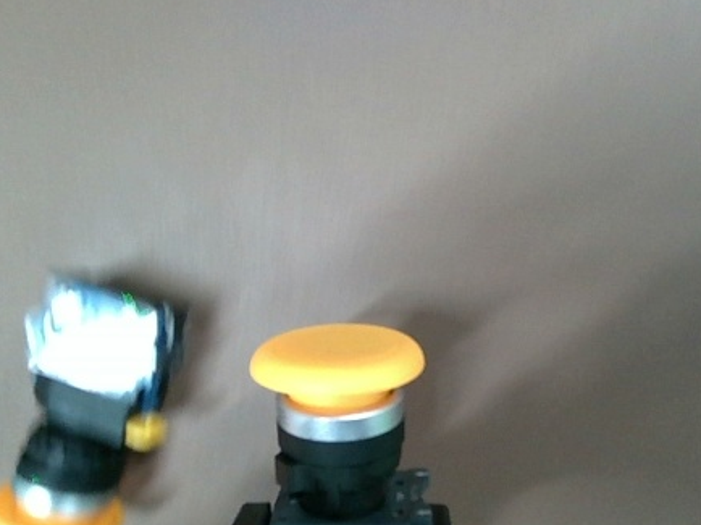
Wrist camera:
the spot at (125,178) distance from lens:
20 centimetres
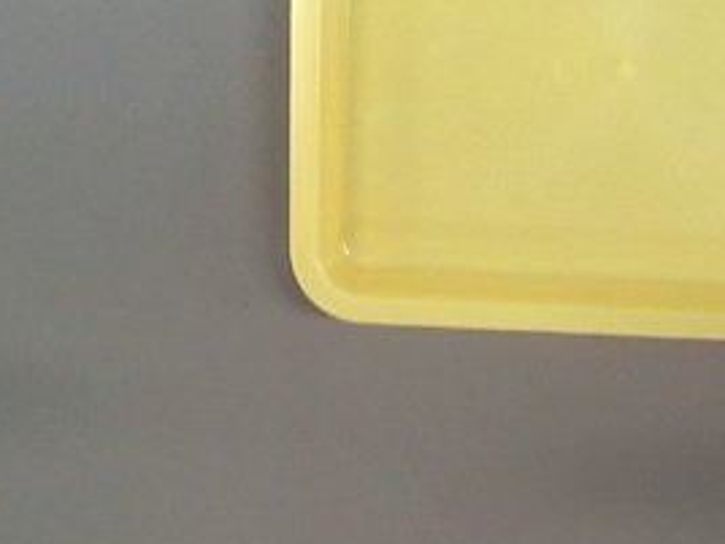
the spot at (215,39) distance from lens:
54 centimetres
